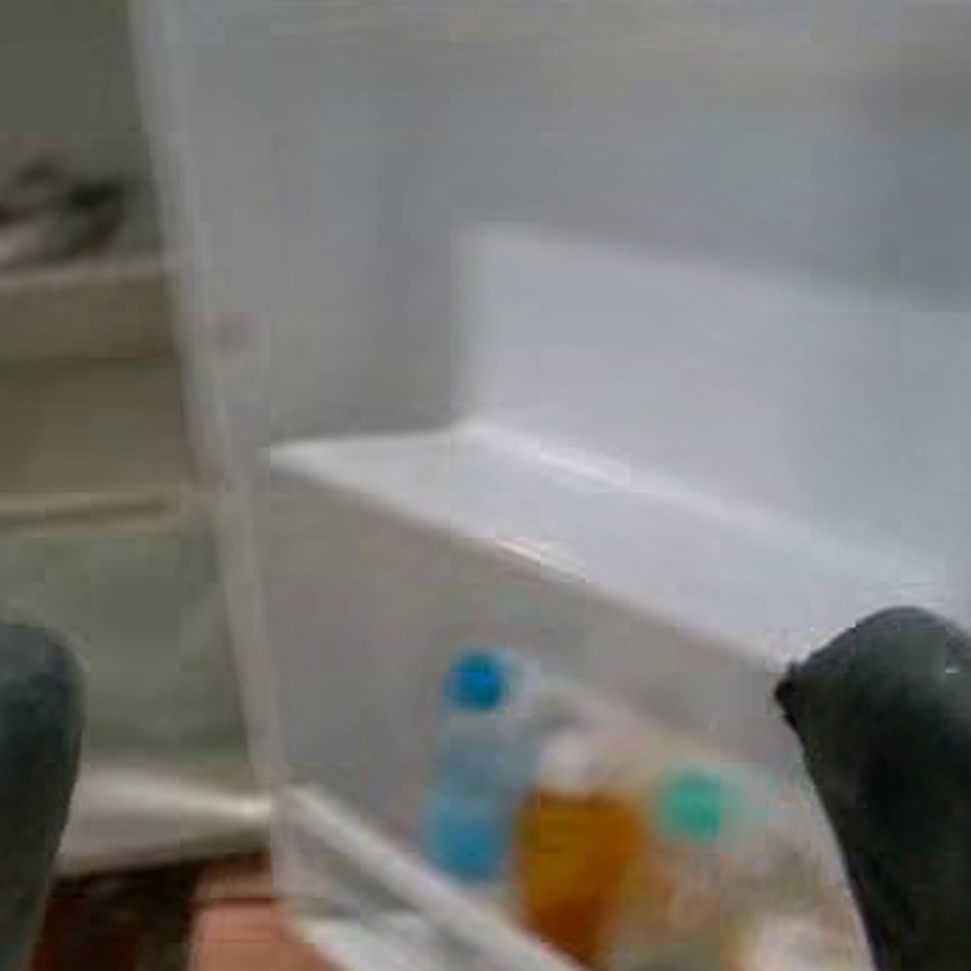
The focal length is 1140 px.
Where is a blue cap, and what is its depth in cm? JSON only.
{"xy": [477, 685], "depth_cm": 55.8}
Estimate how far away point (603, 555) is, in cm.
42.1
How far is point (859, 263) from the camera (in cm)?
34.9
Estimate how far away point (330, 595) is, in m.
0.573
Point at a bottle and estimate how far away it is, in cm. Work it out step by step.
Position in the image: (482, 769)
Endpoints: (462, 883), (497, 655)
Apparent size = √((497 − 462)² + (883 − 655)²) = 231 px
Real size ≈ 11.9 cm
Distance from the camera = focal length × real size ÷ apparent size = 1140 × 11.9 ÷ 231 = 58.7 cm
